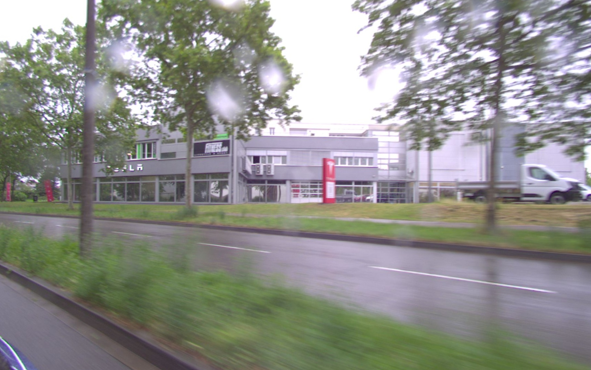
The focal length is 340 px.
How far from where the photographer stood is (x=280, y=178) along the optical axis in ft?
139

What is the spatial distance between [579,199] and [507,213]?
4.51m

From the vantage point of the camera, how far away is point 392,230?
1098 centimetres

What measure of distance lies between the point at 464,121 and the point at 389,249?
20.4 feet

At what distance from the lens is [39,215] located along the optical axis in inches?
1049

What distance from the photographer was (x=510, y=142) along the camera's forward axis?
44.6 m

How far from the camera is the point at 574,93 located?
1102 cm

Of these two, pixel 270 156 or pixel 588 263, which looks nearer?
pixel 588 263

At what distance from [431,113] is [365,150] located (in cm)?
3032

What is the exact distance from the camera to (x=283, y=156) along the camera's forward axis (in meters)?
42.8

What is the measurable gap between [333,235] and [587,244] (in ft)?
21.0

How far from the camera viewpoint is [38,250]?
787 centimetres

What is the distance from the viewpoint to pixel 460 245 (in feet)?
29.0

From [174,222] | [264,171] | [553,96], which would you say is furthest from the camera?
[264,171]

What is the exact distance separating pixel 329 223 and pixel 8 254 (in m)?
9.28

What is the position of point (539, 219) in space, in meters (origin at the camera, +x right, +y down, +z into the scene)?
(9.96, 1.37, 14.06)

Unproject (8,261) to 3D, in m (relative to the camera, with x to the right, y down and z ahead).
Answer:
(-5.94, 1.54, 7.03)

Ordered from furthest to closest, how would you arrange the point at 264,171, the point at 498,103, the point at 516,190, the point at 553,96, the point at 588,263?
the point at 264,171
the point at 516,190
the point at 553,96
the point at 498,103
the point at 588,263

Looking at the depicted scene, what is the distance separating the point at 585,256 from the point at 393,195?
39653 mm

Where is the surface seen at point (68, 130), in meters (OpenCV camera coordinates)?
(-18.41, -4.28, 27.77)

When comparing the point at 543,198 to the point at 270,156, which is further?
the point at 270,156

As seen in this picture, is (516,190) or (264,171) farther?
(264,171)

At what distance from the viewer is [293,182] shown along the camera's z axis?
4319 centimetres
